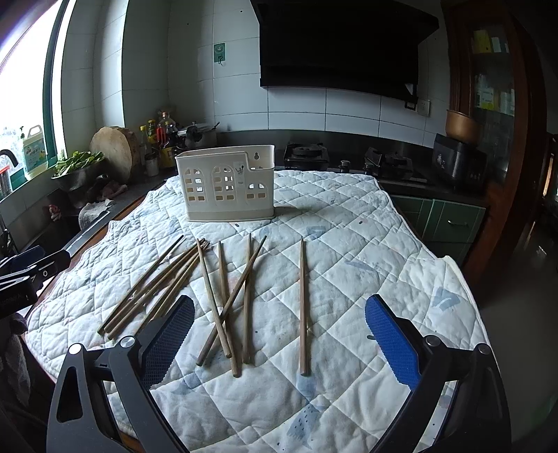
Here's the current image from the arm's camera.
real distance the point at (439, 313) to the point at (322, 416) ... 190 millimetres
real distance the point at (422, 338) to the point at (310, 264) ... 263 millimetres
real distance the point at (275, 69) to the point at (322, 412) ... 1282 millimetres
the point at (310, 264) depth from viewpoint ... 325 millimetres
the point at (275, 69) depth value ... 882 millimetres
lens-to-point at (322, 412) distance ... 146 millimetres
